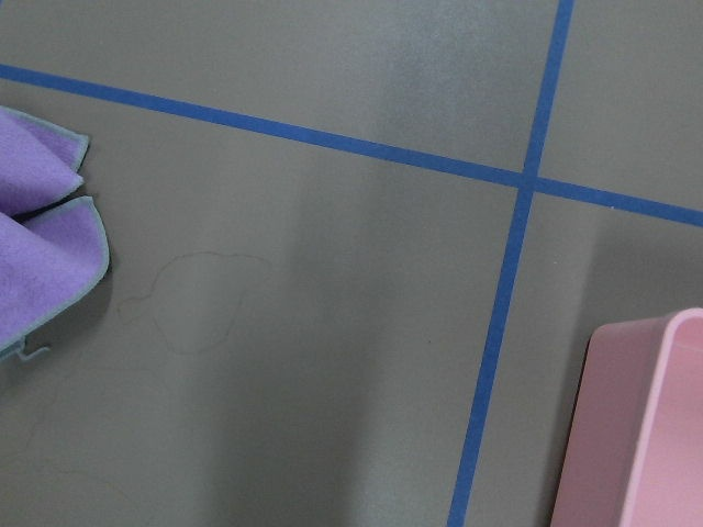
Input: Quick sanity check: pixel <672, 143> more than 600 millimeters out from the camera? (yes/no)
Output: no
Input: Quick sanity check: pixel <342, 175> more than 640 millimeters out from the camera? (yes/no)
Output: no
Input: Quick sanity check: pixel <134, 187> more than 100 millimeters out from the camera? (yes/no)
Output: yes
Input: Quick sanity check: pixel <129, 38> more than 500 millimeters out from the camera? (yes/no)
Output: no
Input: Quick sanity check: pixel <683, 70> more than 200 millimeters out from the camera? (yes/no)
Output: yes
